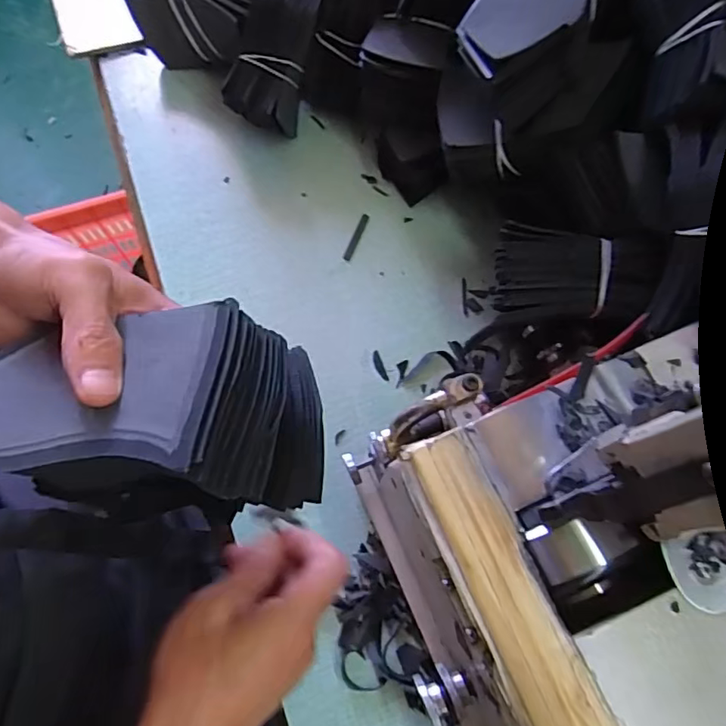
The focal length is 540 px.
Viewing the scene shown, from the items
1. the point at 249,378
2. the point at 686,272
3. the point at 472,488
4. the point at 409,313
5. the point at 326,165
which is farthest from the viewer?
the point at 326,165

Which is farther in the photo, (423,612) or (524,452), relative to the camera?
(423,612)

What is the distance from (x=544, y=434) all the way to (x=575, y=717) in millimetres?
140

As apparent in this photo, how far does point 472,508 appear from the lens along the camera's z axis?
0.298m

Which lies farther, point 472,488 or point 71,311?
point 472,488

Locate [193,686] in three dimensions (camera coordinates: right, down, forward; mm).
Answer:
(-78, 149, 249)

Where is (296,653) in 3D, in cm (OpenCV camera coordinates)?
(-3.4, 14.7, 27.4)

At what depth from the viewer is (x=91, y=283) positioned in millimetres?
231

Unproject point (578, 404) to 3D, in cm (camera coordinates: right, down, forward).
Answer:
(12.8, 2.5, 32.2)

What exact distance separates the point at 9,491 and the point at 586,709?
0.345 metres

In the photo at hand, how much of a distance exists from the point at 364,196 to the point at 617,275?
26.1cm

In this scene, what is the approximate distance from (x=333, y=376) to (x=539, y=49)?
283mm

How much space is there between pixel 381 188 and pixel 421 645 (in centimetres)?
41.0

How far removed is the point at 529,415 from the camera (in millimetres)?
315

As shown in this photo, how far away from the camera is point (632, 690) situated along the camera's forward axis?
26.4cm

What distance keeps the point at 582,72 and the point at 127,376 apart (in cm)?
37.8

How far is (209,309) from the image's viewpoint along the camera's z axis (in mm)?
233

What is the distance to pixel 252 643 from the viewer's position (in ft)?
0.863

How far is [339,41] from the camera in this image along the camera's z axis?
49.8cm

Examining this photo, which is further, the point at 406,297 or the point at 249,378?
the point at 406,297

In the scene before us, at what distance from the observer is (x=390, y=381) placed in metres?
0.473

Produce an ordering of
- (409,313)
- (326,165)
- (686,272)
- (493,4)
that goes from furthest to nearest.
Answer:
1. (326,165)
2. (409,313)
3. (493,4)
4. (686,272)

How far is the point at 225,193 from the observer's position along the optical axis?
1.761 feet
